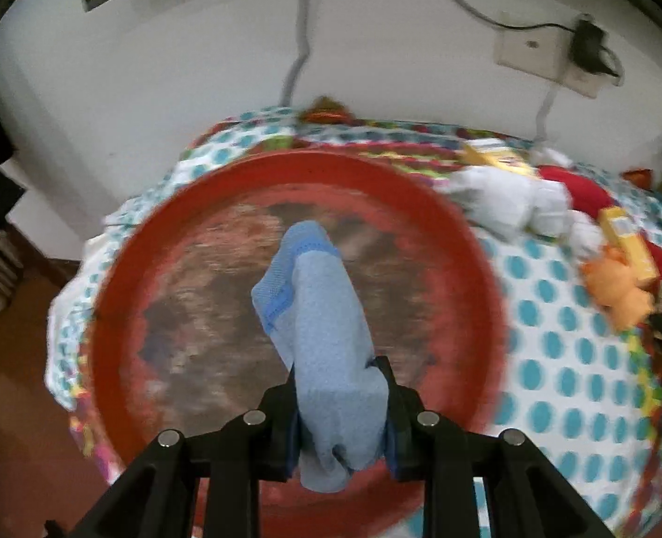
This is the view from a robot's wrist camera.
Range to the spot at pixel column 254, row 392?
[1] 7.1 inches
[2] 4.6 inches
[1] 7.1 inches
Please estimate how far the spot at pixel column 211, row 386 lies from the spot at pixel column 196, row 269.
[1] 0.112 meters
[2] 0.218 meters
[1] 0.112 meters
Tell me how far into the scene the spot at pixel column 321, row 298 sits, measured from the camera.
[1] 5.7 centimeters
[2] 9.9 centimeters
[2] 9.9 centimeters
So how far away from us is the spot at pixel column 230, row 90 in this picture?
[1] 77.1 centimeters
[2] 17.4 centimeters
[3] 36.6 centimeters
[3] 36.6 centimeters
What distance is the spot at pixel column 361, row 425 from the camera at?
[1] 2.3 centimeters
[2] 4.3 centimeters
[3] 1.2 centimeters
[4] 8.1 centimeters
[4] 8.1 centimeters
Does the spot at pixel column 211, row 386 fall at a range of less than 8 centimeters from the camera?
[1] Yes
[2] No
[2] No
